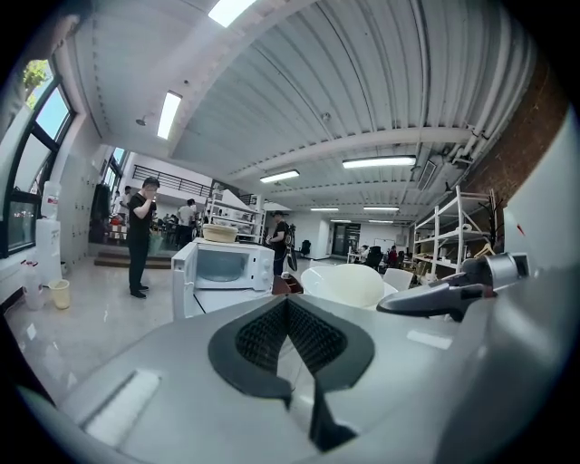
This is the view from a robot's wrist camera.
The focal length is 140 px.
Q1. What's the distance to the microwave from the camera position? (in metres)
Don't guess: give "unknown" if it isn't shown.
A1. 0.72 meters

